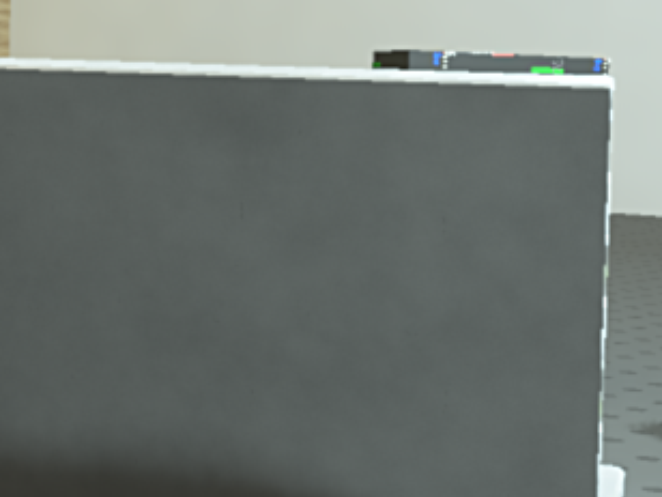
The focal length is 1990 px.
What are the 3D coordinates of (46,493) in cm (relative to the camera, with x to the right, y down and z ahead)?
(-11.7, 10.1, 81.1)

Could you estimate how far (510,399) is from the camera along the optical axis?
0.746 m

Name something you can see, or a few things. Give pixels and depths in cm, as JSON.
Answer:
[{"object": "laptop", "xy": [194, 304], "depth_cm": 75.4}]

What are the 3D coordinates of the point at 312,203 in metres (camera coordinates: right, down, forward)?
(-0.007, -0.016, 0.725)

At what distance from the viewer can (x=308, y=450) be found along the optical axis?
77.5 centimetres

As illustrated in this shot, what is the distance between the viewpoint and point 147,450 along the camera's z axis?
2.594 ft

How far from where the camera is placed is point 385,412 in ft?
2.493

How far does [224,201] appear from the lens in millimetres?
731

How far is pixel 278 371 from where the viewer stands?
2.497ft

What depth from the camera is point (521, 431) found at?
752mm

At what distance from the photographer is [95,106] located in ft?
2.373
